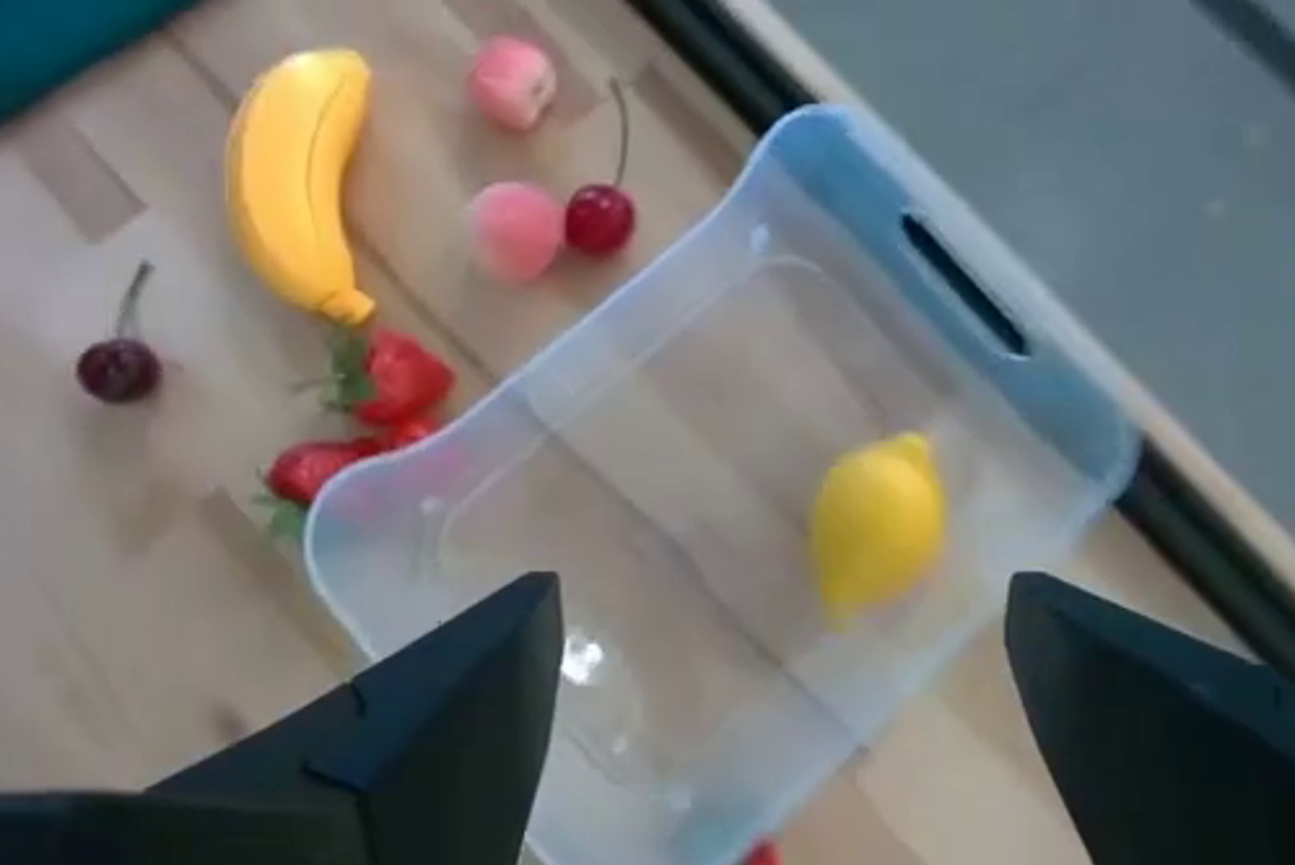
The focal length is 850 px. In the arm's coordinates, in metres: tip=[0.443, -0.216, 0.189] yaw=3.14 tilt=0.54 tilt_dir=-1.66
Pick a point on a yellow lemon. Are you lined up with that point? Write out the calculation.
Yellow lemon: at (881, 520)
Where the gripper would land: (736, 619)
Offset right in the picture ≈ 0.043 m
Offset up in the picture ≈ 0.030 m
Picture right, in the arm's axes = (cos(yaw), sin(yaw)) = (cos(3.14), sin(3.14)) = (-1.000, 0.002)
Picture up, in the arm's axes = (-sin(yaw), cos(yaw)) = (-0.002, -1.000)
Move = offset right × picture right + offset up × picture up = 0.043 × (-1.000, 0.002) + 0.030 × (-0.002, -1.000) = (-0.043, -0.030) m
Goal = tip + move = (0.443, -0.216) + (-0.043, -0.030) = (0.400, -0.246) m
Distance to move = √((-0.043)² + (-0.030)²) = 0.052 m
Lined up (within 0.02 m)? 0.052 ≥ 0.02, so no
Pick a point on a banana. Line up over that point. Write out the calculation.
Banana: at (299, 177)
Where the gripper would land: (736, 619)
Offset right in the picture ≈ -0.144 m
Offset up in the picture ≈ 0.142 m
Picture right, in the arm's axes = (cos(yaw), sin(yaw)) = (cos(3.14), sin(3.14)) = (-1.000, 0.002)
Picture up, in the arm's axes = (-sin(yaw), cos(yaw)) = (-0.002, -1.000)
Move = offset right × picture right + offset up × picture up = -0.144 × (-1.000, 0.002) + 0.142 × (-0.002, -1.000) = (0.144, -0.142) m
Goal = tip + move = (0.443, -0.216) + (0.144, -0.142) = (0.587, -0.358) m
Distance to move = √(0.144² + (-0.142)²) = 0.202 m
Lined up before the move (within 0.02 m)? 0.202 ≥ 0.02, so no
